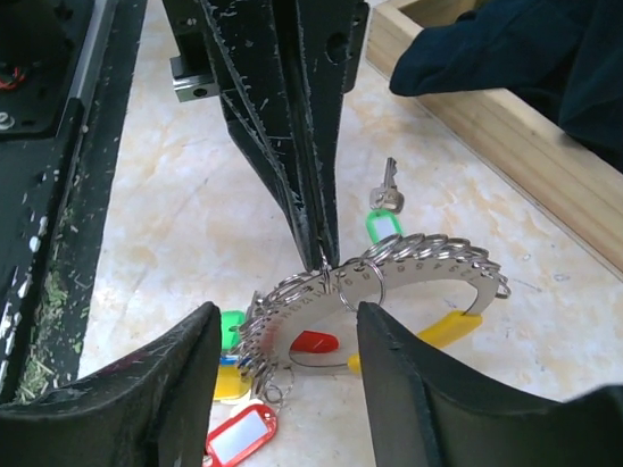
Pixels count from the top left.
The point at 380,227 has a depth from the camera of 31.4 cm.
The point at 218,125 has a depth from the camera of 36.6 cm.
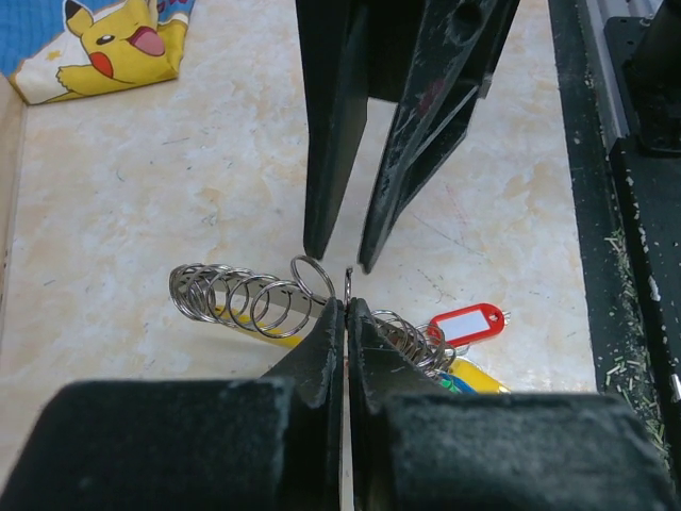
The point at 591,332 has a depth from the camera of 26.9 cm.
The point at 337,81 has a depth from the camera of 12.2 cm.
